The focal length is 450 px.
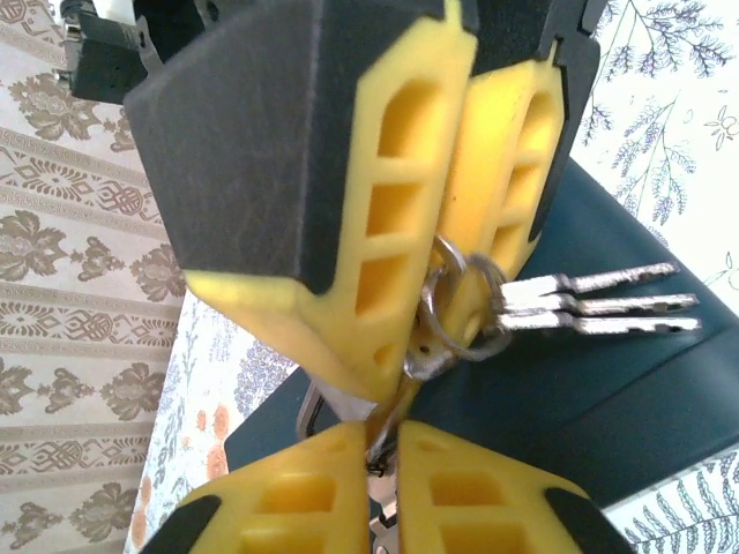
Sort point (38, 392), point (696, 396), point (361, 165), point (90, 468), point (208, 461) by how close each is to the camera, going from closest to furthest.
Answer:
point (361, 165), point (696, 396), point (208, 461), point (38, 392), point (90, 468)

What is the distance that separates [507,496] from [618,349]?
0.135 ft

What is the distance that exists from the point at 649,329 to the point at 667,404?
14 millimetres

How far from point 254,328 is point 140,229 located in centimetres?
50.0

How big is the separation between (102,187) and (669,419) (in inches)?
20.73

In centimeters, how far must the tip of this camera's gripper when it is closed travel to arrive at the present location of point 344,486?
2.9

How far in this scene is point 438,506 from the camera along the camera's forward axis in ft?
0.203

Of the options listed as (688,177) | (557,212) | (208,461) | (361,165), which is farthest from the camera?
(208,461)

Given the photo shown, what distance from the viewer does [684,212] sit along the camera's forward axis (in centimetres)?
19.2

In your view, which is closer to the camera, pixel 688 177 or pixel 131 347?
pixel 688 177

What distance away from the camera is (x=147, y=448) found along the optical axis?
1.769ft

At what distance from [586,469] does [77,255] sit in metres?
0.513

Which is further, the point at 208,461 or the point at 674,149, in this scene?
the point at 208,461

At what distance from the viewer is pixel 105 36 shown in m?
0.116

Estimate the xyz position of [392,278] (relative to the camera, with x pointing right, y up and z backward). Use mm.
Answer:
(3, 0, -66)

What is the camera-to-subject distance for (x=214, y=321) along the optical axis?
0.464 metres

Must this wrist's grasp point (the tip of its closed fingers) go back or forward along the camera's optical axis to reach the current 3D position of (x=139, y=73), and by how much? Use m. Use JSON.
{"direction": "forward", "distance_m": 0.030}

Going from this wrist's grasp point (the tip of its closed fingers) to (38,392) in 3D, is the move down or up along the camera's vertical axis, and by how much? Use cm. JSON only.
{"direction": "down", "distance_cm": 8.3}

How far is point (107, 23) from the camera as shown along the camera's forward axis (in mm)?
117

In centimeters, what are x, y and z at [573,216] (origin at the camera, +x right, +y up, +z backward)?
(4.5, 1.4, -10.1)

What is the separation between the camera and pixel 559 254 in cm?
10.0

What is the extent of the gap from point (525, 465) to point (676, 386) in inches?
1.37

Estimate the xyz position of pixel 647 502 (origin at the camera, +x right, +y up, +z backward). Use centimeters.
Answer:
(11.2, -9.2, -18.2)

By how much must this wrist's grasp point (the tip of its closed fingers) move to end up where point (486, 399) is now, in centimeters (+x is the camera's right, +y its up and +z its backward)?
(2.5, 0.6, -1.1)

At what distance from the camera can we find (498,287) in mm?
85

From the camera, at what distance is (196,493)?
0.212ft

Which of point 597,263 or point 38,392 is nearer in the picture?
point 597,263
